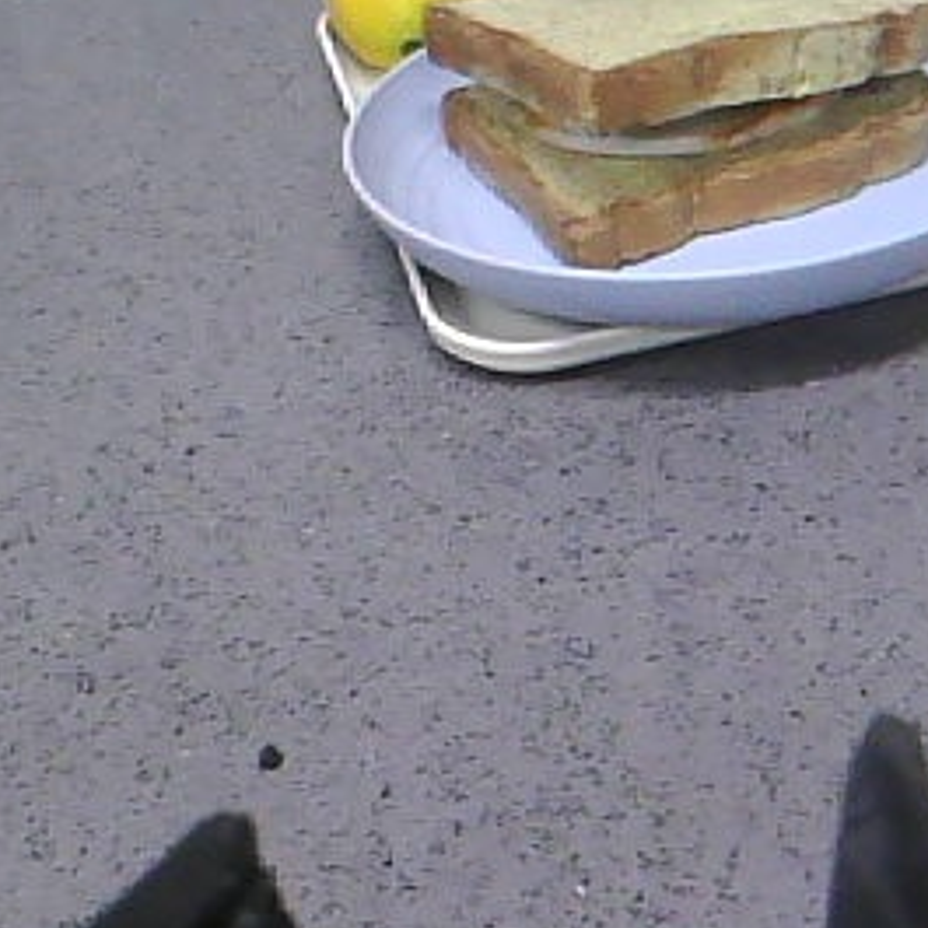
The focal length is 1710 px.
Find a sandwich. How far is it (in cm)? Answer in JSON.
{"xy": [656, 106], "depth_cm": 47.1}
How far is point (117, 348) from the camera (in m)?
0.526
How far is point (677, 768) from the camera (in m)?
0.381
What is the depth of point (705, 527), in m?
0.442
